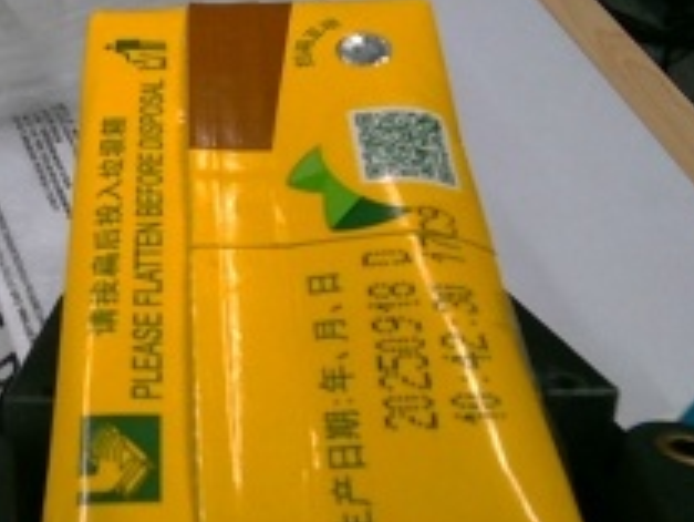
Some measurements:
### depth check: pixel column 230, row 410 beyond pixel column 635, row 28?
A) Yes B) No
B

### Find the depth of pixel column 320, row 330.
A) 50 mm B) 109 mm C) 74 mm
C

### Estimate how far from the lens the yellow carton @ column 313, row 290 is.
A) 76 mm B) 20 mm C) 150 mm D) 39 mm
A

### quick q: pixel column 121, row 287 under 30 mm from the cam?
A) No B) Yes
A

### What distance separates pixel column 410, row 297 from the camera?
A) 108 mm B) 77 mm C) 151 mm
B

